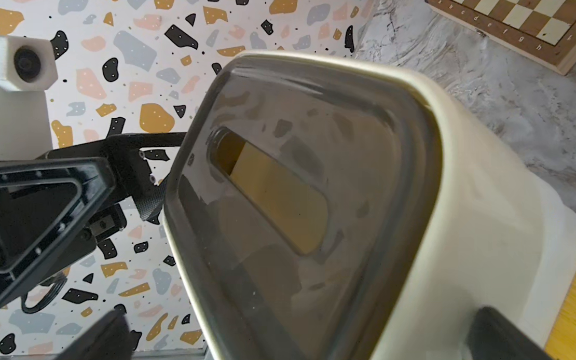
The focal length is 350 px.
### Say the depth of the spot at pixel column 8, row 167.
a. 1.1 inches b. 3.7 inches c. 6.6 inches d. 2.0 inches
c. 6.6 inches

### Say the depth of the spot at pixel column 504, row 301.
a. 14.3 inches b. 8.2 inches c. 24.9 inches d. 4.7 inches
d. 4.7 inches

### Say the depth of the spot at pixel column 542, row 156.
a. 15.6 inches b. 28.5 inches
a. 15.6 inches

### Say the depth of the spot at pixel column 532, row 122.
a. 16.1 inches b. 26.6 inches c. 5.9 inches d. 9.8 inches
a. 16.1 inches

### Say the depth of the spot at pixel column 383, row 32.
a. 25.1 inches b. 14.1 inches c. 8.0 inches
a. 25.1 inches

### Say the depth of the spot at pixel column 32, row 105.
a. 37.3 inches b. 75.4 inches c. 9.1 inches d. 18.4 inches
c. 9.1 inches

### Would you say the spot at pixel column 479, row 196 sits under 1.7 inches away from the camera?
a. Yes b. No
b. No

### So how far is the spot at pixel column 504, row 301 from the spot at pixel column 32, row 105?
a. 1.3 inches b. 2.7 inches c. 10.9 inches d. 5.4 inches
c. 10.9 inches

